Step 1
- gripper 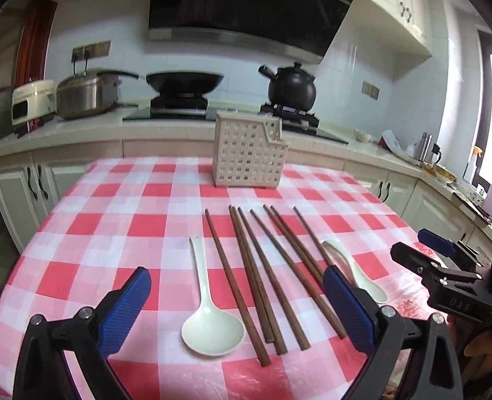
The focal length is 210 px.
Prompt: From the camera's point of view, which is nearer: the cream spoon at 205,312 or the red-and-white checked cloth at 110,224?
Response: Of the two, the cream spoon at 205,312 and the red-and-white checked cloth at 110,224, the one nearest the camera is the cream spoon.

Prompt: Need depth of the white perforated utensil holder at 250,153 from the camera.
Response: The white perforated utensil holder at 250,153 has a depth from the camera of 405 mm.

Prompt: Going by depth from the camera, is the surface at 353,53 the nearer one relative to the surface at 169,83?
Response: No

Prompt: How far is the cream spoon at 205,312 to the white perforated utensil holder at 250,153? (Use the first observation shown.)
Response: distance from the cream spoon at 205,312 to the white perforated utensil holder at 250,153 is roughly 307 mm

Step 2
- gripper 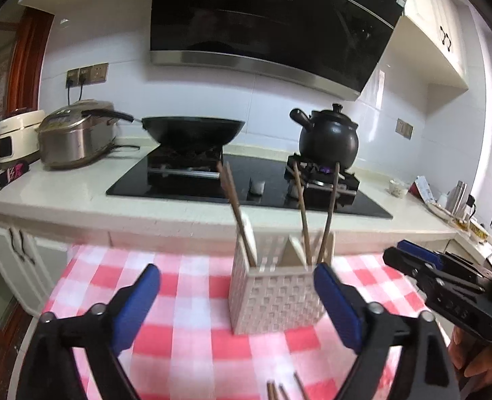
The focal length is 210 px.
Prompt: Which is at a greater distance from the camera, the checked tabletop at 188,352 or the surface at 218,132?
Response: Between the surface at 218,132 and the checked tabletop at 188,352, the one that lies farther from the camera is the surface at 218,132.

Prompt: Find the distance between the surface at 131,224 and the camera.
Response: The surface at 131,224 is at a depth of 339 mm.

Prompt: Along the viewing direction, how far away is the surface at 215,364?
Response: From the lens, the surface at 215,364 is about 210 mm away.

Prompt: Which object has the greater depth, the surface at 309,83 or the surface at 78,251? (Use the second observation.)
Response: Of the surface at 309,83 and the surface at 78,251, the more distant from the viewpoint is the surface at 309,83.

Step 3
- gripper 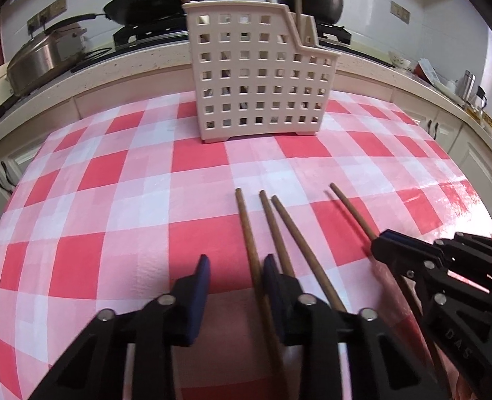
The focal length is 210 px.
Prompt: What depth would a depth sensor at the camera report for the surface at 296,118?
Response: Measured from the camera, the surface at 296,118 is 214 mm away.

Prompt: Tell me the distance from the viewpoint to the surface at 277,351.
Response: The distance between the lens and the surface at 277,351 is 93 mm.

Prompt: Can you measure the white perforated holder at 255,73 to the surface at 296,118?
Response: As the crow flies, the white perforated holder at 255,73 to the surface at 296,118 is 73 mm.

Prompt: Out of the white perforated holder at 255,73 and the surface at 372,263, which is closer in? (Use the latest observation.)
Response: Weighing the white perforated holder at 255,73 against the surface at 372,263 for camera distance, the nearer is the surface at 372,263.

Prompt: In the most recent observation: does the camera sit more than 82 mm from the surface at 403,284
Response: Yes

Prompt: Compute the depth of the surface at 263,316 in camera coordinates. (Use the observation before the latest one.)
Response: The distance between the camera and the surface at 263,316 comes out to 240 mm.

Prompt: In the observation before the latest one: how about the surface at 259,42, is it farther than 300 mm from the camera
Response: Yes

